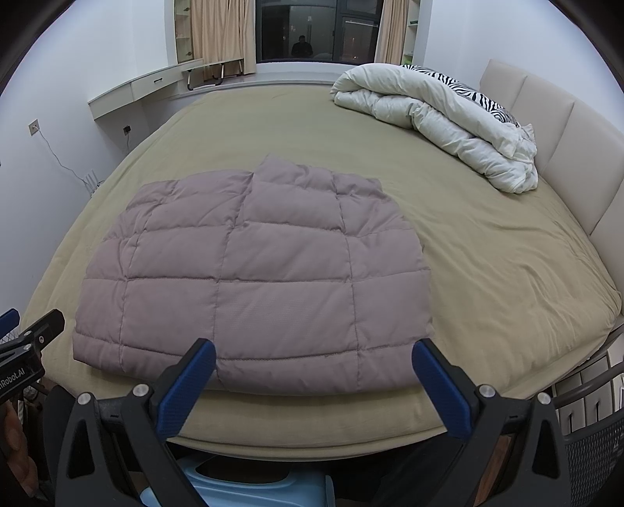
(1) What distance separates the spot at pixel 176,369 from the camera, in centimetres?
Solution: 8.3
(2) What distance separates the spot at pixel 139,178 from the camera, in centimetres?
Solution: 47.4
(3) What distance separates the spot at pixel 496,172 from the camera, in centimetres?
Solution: 52.3
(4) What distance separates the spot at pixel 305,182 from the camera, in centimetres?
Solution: 32.5
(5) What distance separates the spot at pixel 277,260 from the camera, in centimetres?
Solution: 24.7
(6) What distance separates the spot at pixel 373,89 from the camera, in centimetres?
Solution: 75.9
